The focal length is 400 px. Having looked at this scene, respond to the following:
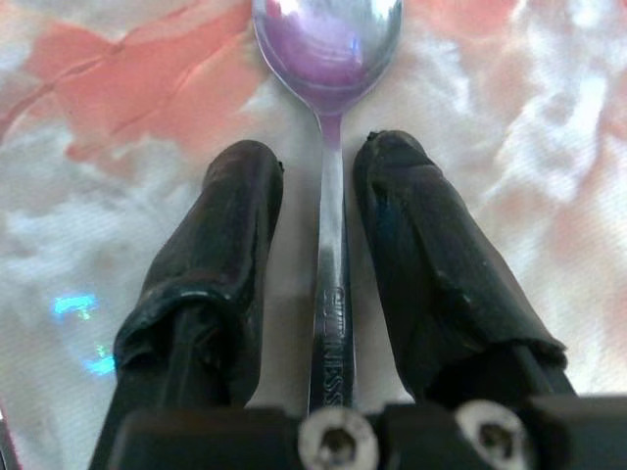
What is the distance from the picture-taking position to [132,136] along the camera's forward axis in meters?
0.110

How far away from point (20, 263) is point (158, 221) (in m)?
0.034

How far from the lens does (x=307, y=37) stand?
0.396ft

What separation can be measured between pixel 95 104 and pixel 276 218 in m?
0.065

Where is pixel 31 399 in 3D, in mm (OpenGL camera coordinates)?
(-57, -35, -83)

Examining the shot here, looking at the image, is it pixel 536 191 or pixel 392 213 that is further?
pixel 536 191

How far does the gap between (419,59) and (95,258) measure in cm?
10.6

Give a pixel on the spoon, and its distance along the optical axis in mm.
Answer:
[328,246], 91 mm

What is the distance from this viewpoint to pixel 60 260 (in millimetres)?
97

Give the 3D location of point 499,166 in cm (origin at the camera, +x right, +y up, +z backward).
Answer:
(5.3, 1.8, -10.8)

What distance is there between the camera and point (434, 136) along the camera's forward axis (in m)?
0.112

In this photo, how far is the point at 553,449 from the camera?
5.2 centimetres

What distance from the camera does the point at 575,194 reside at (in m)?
0.105

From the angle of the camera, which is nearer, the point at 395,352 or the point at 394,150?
the point at 395,352

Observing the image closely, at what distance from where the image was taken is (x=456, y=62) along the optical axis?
121mm

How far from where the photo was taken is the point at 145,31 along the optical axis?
12.6 centimetres

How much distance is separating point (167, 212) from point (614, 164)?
12.2 cm
